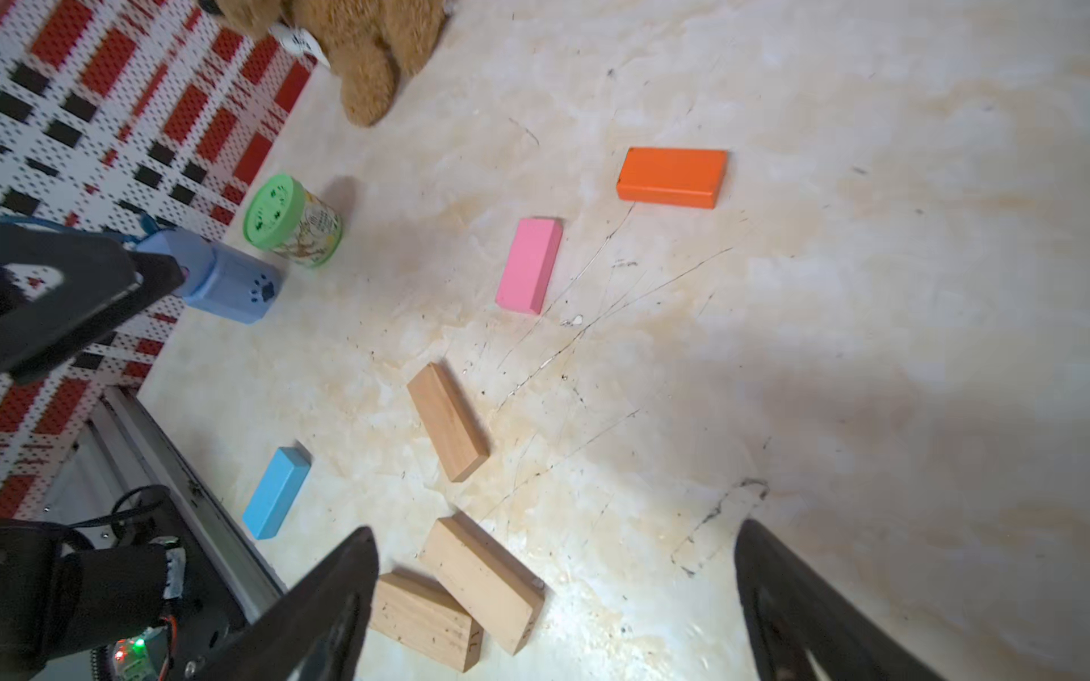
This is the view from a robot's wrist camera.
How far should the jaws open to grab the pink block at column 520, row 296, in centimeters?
about 3.2 centimeters
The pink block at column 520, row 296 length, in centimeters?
about 6.2 centimeters
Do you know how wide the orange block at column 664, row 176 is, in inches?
about 1.3 inches
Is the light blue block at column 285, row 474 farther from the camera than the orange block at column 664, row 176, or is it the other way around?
the light blue block
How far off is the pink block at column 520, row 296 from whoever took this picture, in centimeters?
about 25.6 centimeters
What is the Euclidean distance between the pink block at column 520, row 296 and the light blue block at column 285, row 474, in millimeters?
about 225 millimeters
